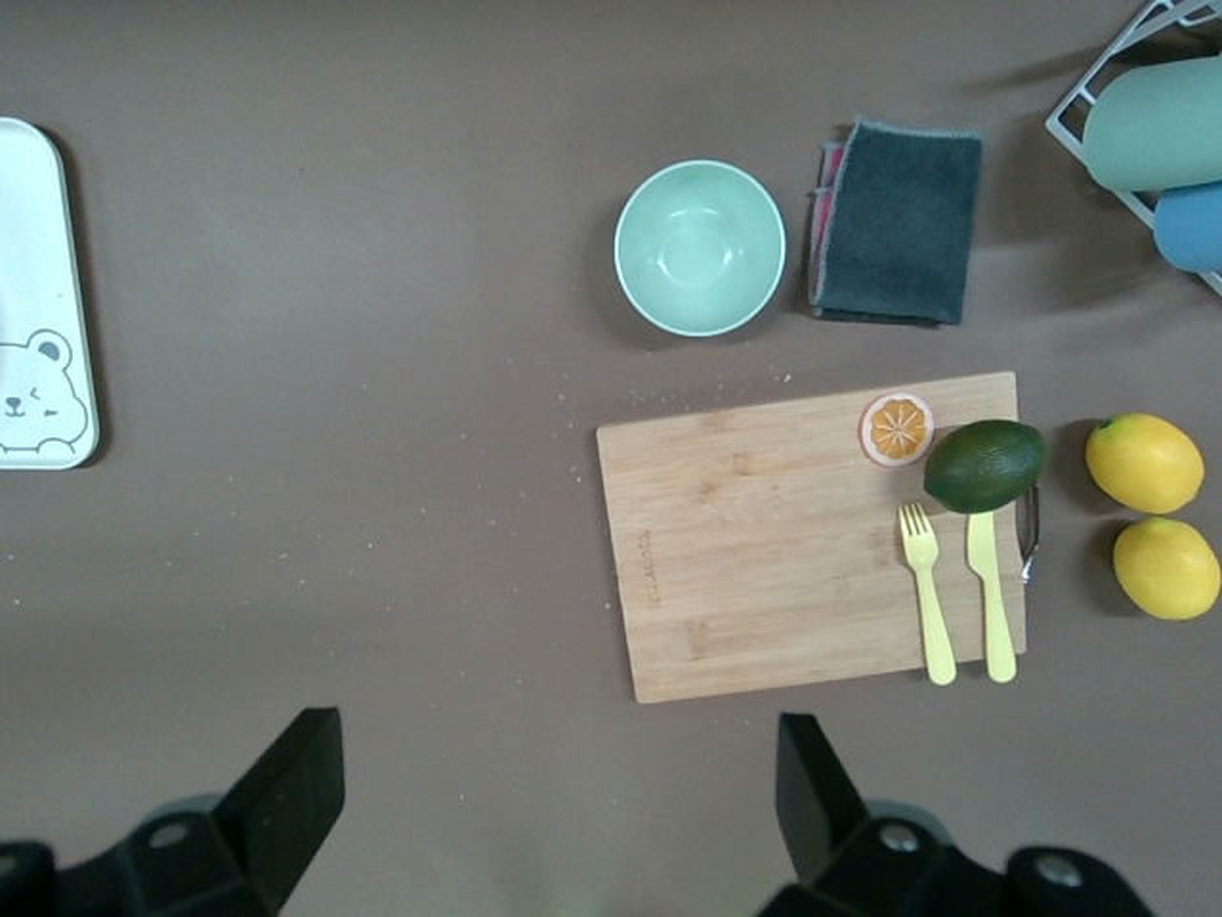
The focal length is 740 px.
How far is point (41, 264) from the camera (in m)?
0.571
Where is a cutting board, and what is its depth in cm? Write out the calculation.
Pixel: (812, 537)
Edge pixels: (804, 400), (842, 678)
Apparent size = √((842 − 804)² + (678 − 400)²) = 281 px
True size ≈ 23.5 cm
Depth = focal length × true size ÷ apparent size = 740 × 23.5 ÷ 281 = 61.9 cm
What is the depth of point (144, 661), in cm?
63.5
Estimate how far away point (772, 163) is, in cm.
55.5
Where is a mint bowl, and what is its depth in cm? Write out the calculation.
Pixel: (701, 247)
Edge pixels: (699, 161), (699, 337)
Apparent size = 337 − 161 = 176 px
True size ≈ 12.0 cm
Depth = focal length × true size ÷ apparent size = 740 × 12.0 ÷ 176 = 50.5 cm
